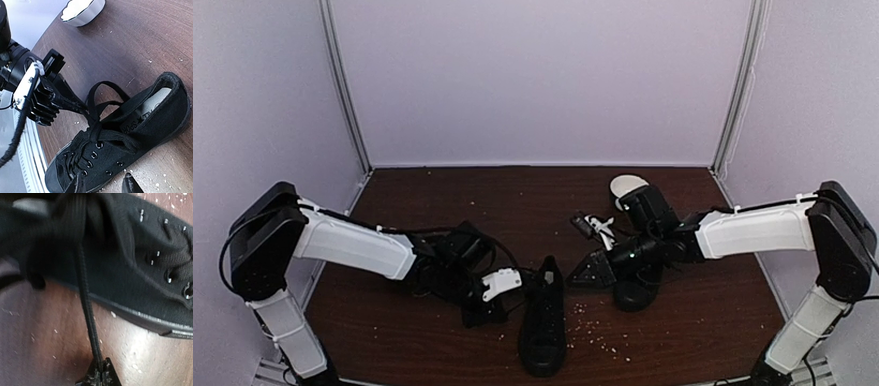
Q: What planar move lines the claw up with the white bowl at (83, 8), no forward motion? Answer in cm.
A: 4.5 left and 17.1 up
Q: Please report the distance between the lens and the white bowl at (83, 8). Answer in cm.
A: 29.4
